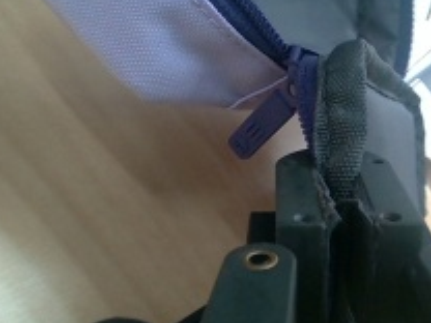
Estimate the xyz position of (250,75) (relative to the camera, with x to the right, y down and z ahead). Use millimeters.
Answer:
(9, -22, 117)

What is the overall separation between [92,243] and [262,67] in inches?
3.50

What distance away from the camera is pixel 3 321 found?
13.6cm

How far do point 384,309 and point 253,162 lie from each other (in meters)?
0.161

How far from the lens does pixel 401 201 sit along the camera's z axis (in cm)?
7.6

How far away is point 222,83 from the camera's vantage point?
0.116 metres

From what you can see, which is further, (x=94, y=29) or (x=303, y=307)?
(x=94, y=29)

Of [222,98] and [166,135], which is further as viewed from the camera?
[166,135]

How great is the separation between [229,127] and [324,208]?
0.158 metres

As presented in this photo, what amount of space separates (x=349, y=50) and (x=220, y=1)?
29mm

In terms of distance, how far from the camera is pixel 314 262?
7.5cm

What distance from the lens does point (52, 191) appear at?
16.5cm

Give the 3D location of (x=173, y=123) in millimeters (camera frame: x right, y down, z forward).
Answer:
(-19, -18, 215)

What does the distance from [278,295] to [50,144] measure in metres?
0.133

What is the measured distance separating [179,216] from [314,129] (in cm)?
10.5

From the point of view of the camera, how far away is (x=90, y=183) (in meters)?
0.174

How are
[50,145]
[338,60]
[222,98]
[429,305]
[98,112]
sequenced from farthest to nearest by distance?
[98,112] → [50,145] → [222,98] → [338,60] → [429,305]

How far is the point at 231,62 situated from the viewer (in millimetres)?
110

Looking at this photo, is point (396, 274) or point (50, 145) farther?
point (50, 145)

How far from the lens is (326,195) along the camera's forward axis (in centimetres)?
8.7

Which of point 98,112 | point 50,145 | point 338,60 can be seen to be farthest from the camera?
point 98,112

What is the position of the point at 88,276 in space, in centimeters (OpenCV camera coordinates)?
(-4.0, 3.7, 15.5)

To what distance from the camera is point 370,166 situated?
0.297ft
